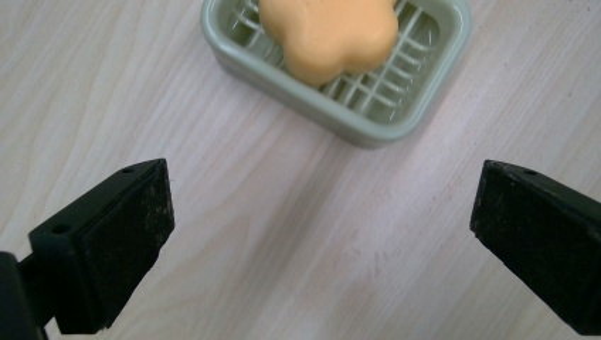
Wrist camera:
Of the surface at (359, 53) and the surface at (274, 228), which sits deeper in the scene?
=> The surface at (274, 228).
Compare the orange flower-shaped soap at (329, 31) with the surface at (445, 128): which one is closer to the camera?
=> The orange flower-shaped soap at (329, 31).
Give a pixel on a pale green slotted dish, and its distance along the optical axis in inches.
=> (397, 116), 7 inches
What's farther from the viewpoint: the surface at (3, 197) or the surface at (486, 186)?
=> The surface at (3, 197).
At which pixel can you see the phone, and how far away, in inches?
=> Can't see any phone.
